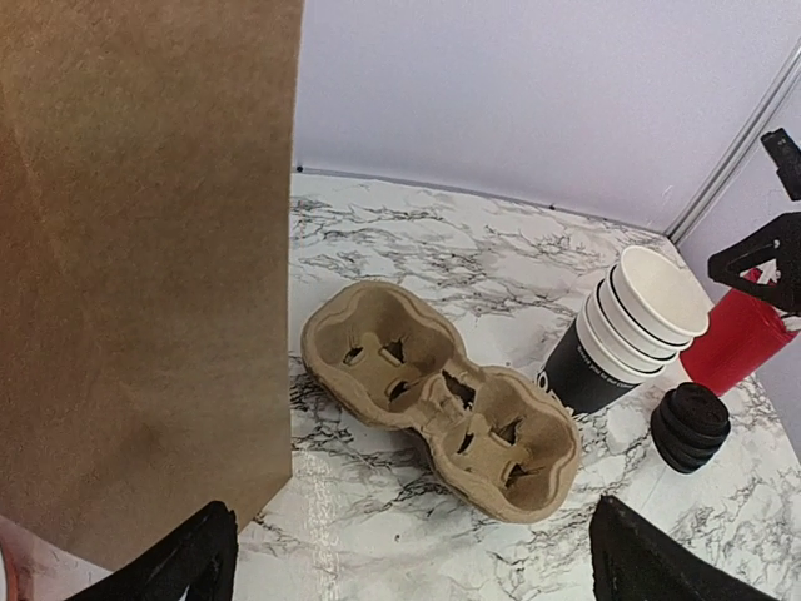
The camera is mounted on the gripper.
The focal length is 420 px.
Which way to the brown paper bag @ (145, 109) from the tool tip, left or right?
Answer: Left, that's it.
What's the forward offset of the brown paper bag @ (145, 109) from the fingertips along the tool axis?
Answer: 0.6 cm ahead.
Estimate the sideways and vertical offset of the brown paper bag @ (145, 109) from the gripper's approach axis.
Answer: Go 4.7 cm to the left and 9.4 cm up.
